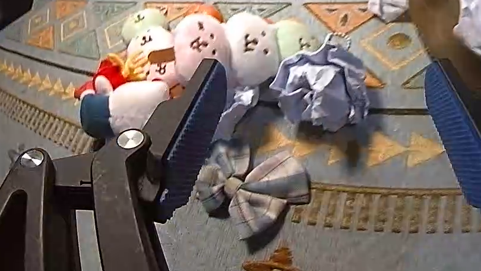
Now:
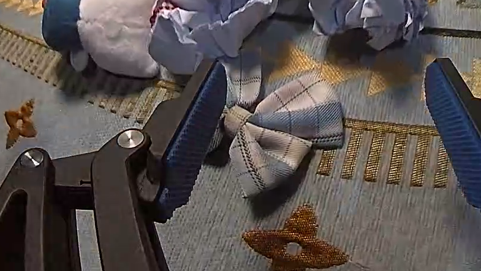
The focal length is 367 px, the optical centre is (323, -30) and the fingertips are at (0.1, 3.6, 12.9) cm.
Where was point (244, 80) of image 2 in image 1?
[237, 156]
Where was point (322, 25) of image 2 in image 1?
[290, 117]
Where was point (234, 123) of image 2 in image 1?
[231, 189]
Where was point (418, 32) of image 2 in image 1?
[365, 116]
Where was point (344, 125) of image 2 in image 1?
[309, 187]
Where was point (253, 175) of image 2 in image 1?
[245, 225]
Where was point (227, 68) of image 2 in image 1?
[224, 148]
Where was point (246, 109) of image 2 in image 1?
[239, 179]
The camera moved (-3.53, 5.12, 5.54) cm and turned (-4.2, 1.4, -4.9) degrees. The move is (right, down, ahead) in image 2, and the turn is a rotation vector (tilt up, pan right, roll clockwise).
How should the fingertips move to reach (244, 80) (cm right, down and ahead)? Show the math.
Match in image 1: (237, 156)
Lens distortion: too large to triangulate
Depth by eye ≈ 17.7 cm
Right of the camera ≈ -4.0 cm
Down from the camera ≈ 5.6 cm
From the fingertips = (right, down, depth) − fingertips = (-4.0, 5.6, 17.7) − (0.1, 3.6, 12.9) = (-4.1, 2.0, 4.8) cm
Is that point where the fingertips would close? no
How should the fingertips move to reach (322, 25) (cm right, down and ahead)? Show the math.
Match in image 1: (290, 117)
Lens distortion: too large to triangulate
Depth by eye ≈ 18.1 cm
Right of the camera = (x − centre x) × depth ÷ focal length = (322 − 323) × 18.1 ÷ 367 = 0.0 cm
Down from the camera = (y − centre y) × depth ÷ focal length = (25 − (-30)) × 18.1 ÷ 367 = 2.7 cm
From the fingertips = (right, down, depth) − fingertips = (0.0, 2.7, 18.1) − (0.1, 3.6, 12.9) = (-0.1, -0.9, 5.2) cm
Is that point where the fingertips would close? no
